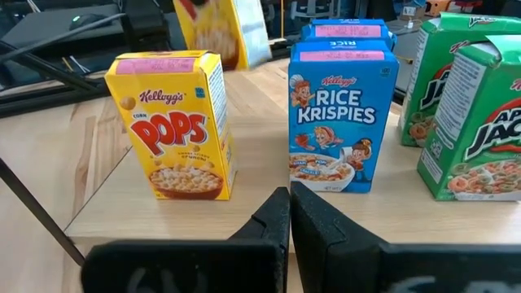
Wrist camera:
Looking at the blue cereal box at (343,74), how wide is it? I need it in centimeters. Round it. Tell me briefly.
Edge to edge, the blue cereal box at (343,74) spans 7cm.
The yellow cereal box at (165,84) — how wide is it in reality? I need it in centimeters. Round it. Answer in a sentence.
A gripper closing on the yellow cereal box at (165,84) needs an opening of about 7cm.
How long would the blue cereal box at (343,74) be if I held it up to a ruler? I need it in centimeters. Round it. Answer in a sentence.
Tip to tip, the blue cereal box at (343,74) measures about 13cm.
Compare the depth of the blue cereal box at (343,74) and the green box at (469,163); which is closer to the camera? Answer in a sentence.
Of the green box at (469,163) and the blue cereal box at (343,74), the one nearer the lens is the blue cereal box.
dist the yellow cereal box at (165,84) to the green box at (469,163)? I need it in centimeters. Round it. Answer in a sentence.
distance from the yellow cereal box at (165,84) to the green box at (469,163) is roughly 23cm
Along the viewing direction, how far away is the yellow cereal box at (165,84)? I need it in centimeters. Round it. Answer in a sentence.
Along the camera's viewing axis, the yellow cereal box at (165,84) is 18cm out.
